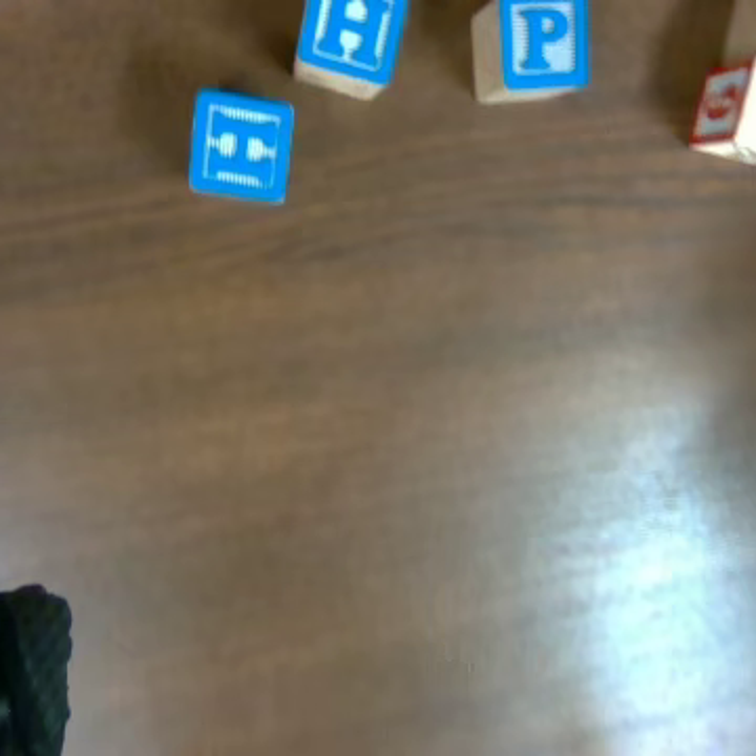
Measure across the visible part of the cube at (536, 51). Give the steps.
Real size ≈ 3.9 cm
Opposite edges: (475, 51), (589, 51)
Size in the image = 589 − 475 = 114 px
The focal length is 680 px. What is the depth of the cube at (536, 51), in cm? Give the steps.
Depth = focal length × real size ÷ size in the image = 680 × 3.9 ÷ 114 = 23.3 cm
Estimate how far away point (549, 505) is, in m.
0.304
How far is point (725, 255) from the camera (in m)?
0.292
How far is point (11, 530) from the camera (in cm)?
25.8
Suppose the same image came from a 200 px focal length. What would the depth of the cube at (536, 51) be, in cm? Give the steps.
Depth = focal length × real size ÷ size in the image = 200 × 3.9 ÷ 114 = 6.8 cm
